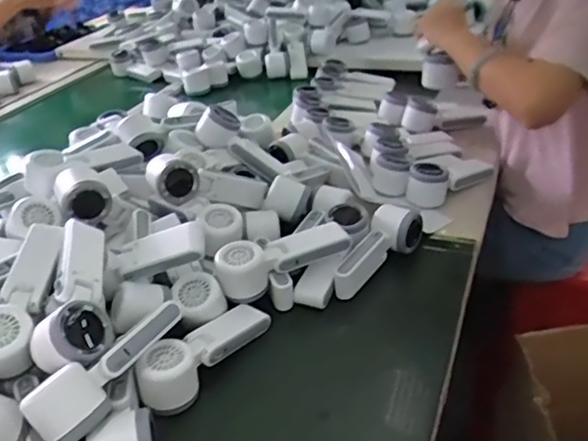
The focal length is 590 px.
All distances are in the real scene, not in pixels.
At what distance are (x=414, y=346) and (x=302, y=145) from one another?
417mm

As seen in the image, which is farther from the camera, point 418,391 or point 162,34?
point 162,34

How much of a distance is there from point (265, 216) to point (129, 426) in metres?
0.351

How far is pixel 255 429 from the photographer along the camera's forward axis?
1.956 ft

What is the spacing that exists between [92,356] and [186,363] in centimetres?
9.1

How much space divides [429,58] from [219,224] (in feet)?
1.554

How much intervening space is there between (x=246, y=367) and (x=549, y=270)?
74.2cm

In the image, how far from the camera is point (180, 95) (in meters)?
1.379

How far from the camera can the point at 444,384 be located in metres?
0.614

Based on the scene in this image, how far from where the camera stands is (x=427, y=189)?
861mm

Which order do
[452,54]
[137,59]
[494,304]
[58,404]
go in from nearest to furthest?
1. [58,404]
2. [452,54]
3. [494,304]
4. [137,59]

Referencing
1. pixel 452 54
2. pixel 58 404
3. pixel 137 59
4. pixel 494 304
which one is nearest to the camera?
pixel 58 404

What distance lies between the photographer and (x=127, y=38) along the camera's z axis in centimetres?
168.0

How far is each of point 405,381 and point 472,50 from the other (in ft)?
1.524

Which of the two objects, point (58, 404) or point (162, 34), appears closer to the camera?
point (58, 404)

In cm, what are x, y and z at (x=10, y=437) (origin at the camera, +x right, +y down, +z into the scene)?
(-24.2, 18.5, 50.3)

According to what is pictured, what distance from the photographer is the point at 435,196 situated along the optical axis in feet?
2.825

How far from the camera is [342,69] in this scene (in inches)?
48.53

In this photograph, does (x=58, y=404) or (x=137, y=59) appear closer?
(x=58, y=404)

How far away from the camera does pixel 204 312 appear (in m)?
0.651

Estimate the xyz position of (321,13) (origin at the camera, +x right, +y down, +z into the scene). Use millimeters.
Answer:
(71, -536, 1523)

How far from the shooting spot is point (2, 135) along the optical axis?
155.5cm

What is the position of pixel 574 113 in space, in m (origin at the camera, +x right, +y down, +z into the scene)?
(0.387, -0.147, 0.811)
